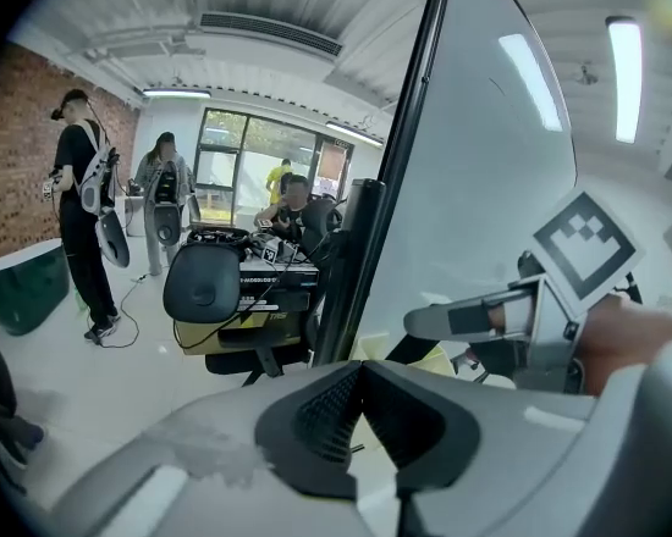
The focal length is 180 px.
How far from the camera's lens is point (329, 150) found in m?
3.305

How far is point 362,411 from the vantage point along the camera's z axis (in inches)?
3.98

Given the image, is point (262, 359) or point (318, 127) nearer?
point (262, 359)

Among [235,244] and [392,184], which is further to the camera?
[235,244]

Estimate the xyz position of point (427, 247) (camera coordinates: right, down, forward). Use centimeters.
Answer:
(10.6, -2.5, 19.9)

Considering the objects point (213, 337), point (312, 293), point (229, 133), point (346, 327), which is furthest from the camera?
point (229, 133)

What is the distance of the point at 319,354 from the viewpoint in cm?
21.0

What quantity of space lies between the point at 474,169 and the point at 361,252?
0.182m

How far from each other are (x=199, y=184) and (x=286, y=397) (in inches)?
157.48

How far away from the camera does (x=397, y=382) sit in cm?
7.5

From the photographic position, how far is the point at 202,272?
54.5 cm

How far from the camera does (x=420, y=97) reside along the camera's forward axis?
120 millimetres

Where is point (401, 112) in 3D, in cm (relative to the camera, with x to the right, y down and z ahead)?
(5.5, -13.9, 12.7)

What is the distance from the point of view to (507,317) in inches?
3.68

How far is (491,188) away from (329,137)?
392.5cm

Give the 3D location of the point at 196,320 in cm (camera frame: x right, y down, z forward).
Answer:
(-46.2, 17.1, 52.7)

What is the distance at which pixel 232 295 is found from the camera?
0.579 m

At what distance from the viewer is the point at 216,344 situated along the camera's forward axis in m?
0.693

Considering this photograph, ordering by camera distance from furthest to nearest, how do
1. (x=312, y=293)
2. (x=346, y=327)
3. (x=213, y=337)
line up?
(x=312, y=293), (x=213, y=337), (x=346, y=327)

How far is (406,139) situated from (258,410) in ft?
0.667

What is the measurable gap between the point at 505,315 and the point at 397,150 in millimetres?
156

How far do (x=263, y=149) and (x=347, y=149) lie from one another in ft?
5.432

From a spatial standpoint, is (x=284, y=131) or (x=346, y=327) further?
(x=284, y=131)
